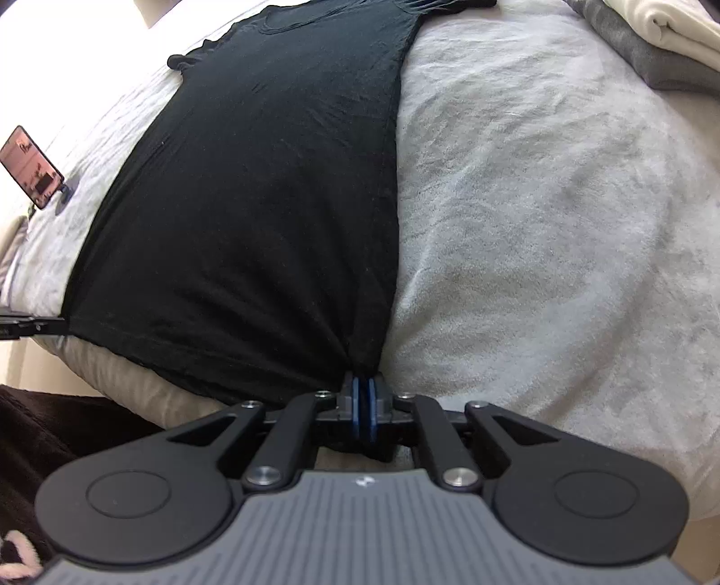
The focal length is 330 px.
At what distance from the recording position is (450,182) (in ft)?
0.589

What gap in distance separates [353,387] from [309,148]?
17.2cm

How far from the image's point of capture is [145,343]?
19.9cm

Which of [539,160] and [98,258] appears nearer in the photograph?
[539,160]

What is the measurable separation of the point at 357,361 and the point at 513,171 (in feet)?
0.452

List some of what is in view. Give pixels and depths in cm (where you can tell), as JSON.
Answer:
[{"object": "folded clothes", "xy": [665, 49]}, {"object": "phone", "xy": [32, 168]}, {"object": "dress", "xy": [269, 189], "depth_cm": 21.1}]

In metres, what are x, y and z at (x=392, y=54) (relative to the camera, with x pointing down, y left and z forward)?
(-0.227, -0.028, 0.249)

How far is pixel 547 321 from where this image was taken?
0.444ft

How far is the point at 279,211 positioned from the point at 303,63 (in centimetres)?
21.6

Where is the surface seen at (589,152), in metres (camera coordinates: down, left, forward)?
(-0.092, -0.142, 0.160)

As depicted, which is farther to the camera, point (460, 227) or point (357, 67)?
point (357, 67)

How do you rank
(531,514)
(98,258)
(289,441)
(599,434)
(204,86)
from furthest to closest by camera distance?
1. (204,86)
2. (98,258)
3. (599,434)
4. (289,441)
5. (531,514)

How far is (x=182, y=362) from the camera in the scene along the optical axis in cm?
18.4

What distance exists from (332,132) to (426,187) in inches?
3.37

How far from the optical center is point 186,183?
250 mm

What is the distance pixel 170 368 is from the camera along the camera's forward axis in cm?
18.4

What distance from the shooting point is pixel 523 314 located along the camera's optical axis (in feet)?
0.461

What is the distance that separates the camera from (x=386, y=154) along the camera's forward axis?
0.645 ft
